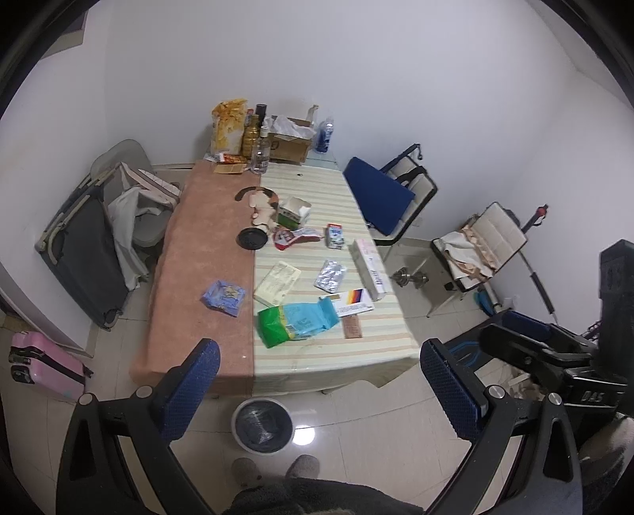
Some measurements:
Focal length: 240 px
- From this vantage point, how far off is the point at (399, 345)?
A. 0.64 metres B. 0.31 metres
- A
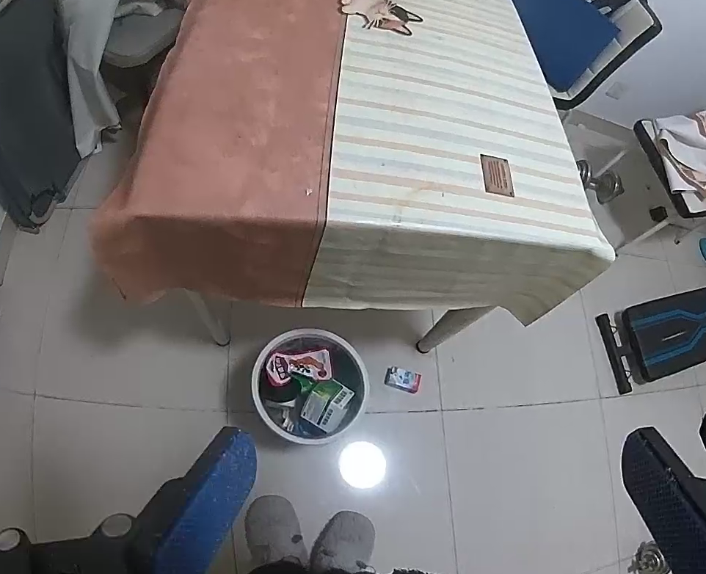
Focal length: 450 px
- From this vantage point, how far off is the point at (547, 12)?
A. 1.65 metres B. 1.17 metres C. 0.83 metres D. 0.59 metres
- B
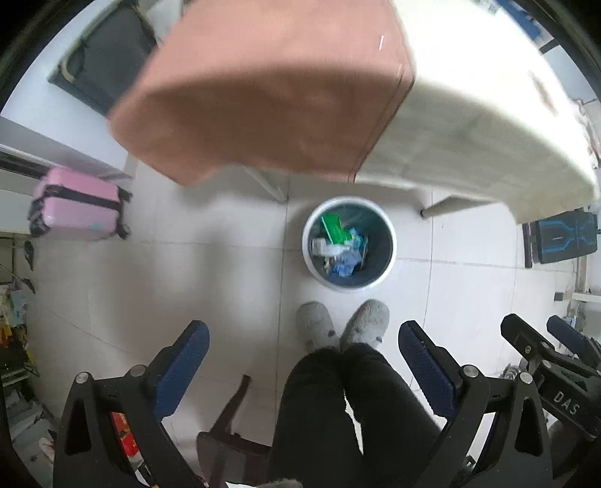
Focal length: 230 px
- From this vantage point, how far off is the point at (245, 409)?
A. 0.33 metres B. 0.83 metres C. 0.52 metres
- B
